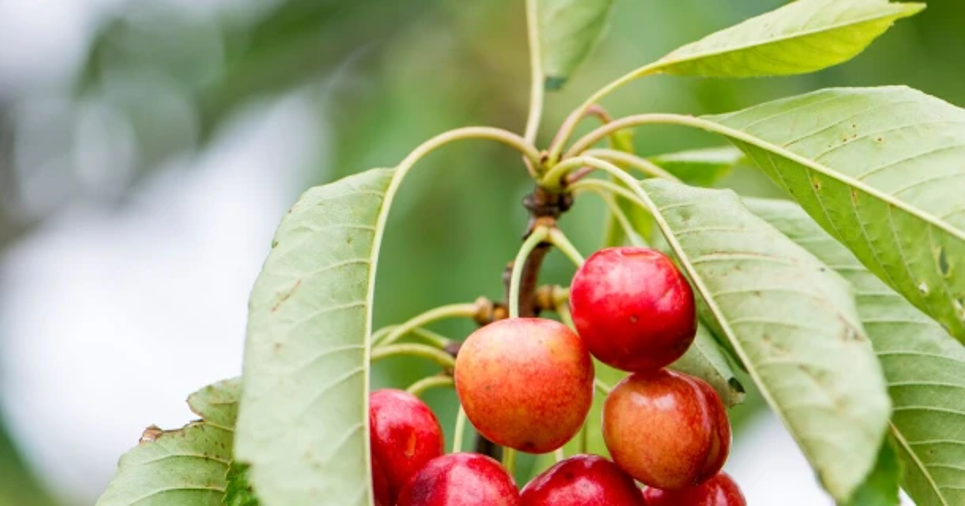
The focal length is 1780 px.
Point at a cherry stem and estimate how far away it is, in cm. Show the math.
Pixel: (423, 321)
Edge pixels: (372, 340), (476, 304)
Apparent size = √((476 − 372)² + (340 − 304)²) = 110 px
Actual size ≈ 1.8 cm
Distance = focal length × actual size ÷ apparent size = 1780 × 1.8 ÷ 110 = 29.1 cm
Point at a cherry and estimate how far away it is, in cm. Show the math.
Pixel: (526, 383)
Edge pixels: (464, 343), (582, 419)
Apparent size = √((582 − 464)² + (419 − 343)²) = 140 px
Actual size ≈ 1.9 cm
Distance = focal length × actual size ÷ apparent size = 1780 × 1.9 ÷ 140 = 24.2 cm
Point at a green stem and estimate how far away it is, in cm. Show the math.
Pixel: (647, 120)
Edge pixels: (573, 143), (747, 135)
Apparent size = √((747 − 573)² + (143 − 135)²) = 174 px
Actual size ≈ 2.8 cm
Distance = focal length × actual size ÷ apparent size = 1780 × 2.8 ÷ 174 = 28.6 cm
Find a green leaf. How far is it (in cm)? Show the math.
Pixel: (701, 165)
Edge pixels: (650, 160), (744, 158)
Apparent size = √((744 − 650)² + (160 − 158)²) = 94 px
Actual size ≈ 1.8 cm
Distance = focal length × actual size ÷ apparent size = 1780 × 1.8 ÷ 94 = 34.1 cm
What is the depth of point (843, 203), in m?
0.251
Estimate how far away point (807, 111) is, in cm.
25.9
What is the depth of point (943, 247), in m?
0.244
